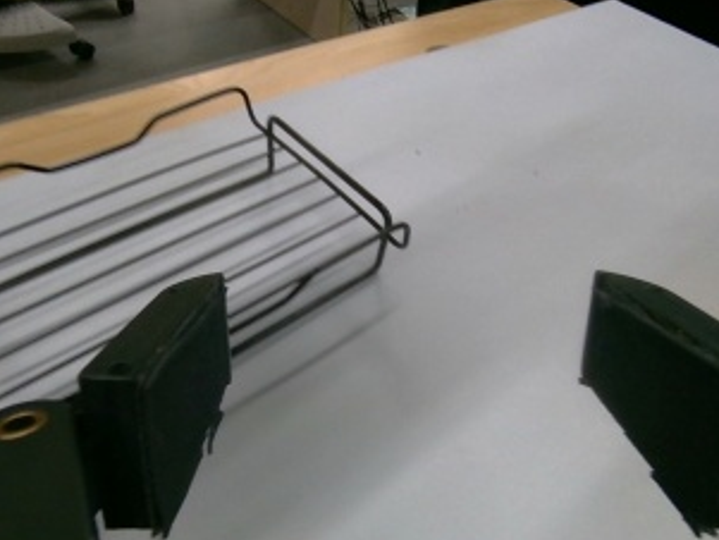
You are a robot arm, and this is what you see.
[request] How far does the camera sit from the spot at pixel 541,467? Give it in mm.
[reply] The camera is 227 mm from the spot at pixel 541,467.
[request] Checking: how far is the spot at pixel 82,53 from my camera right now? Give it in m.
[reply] Roughly 1.514 m.
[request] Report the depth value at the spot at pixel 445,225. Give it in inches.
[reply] Its depth is about 12.9 in.
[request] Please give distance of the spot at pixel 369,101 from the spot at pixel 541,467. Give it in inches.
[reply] It comes to 12.0 in.
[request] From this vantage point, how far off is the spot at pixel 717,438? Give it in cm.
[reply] The depth is 6.9 cm.
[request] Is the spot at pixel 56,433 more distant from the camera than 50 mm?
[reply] Yes.
